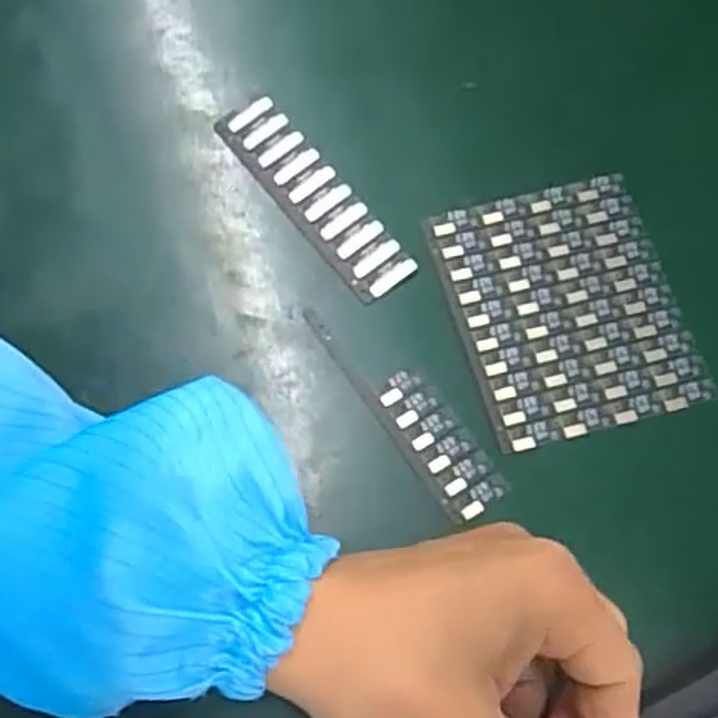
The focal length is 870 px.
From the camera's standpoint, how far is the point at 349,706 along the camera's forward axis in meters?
0.216

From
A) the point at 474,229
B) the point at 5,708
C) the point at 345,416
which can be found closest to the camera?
the point at 5,708

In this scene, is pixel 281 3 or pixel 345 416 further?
pixel 281 3

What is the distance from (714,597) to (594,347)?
10.1 cm

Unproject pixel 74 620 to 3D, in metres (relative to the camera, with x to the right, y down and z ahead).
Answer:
(-0.070, 0.065, 0.203)

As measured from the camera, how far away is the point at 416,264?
0.340m

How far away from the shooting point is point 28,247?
33.4 centimetres

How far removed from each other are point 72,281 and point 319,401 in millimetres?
105

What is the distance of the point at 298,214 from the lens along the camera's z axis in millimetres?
347

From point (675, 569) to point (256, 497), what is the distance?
16.6 cm

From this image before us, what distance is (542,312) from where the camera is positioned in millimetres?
339

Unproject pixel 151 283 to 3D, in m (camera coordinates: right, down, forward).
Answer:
(-0.079, -0.027, 0.331)

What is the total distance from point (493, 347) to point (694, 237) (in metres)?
0.115

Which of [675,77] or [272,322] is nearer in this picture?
[272,322]

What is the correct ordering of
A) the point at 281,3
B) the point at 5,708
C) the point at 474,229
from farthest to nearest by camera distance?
the point at 281,3, the point at 474,229, the point at 5,708

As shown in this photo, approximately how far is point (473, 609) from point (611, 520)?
10.8cm

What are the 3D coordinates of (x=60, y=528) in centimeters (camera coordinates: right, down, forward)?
(-7.6, 4.3, 21.0)

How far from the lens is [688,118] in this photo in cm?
39.9

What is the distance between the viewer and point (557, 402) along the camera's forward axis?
32.5 centimetres

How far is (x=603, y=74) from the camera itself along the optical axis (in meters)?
0.396

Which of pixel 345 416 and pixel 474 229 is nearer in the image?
pixel 345 416

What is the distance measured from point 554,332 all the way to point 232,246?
126 mm

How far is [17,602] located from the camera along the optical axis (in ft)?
0.690
